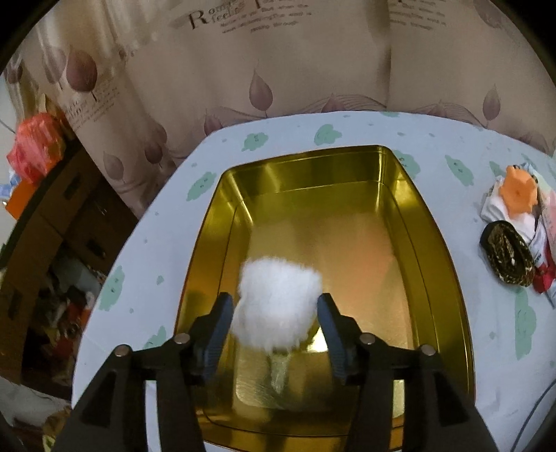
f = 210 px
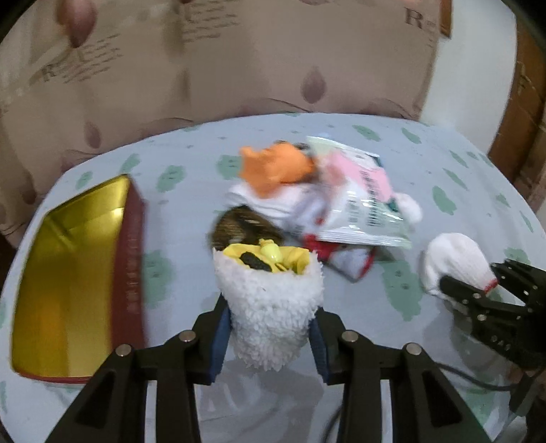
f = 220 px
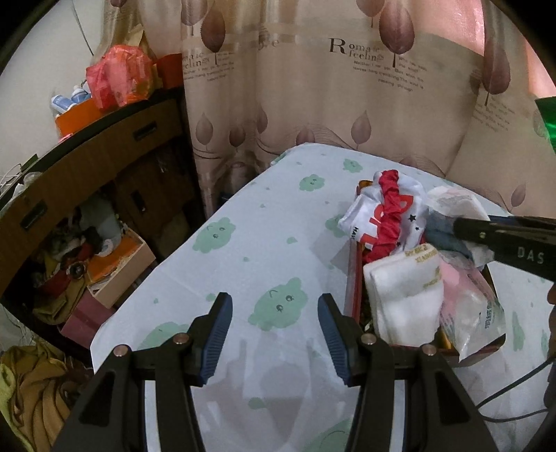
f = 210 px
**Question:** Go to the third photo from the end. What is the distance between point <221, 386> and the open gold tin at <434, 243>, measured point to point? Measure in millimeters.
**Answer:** 185 millimetres.

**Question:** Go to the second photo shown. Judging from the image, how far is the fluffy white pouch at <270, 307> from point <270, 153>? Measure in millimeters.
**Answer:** 144 millimetres.

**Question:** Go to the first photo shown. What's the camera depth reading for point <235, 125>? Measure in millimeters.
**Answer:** 424 millimetres.

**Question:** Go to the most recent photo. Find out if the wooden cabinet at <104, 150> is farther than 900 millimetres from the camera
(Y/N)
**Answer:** N.

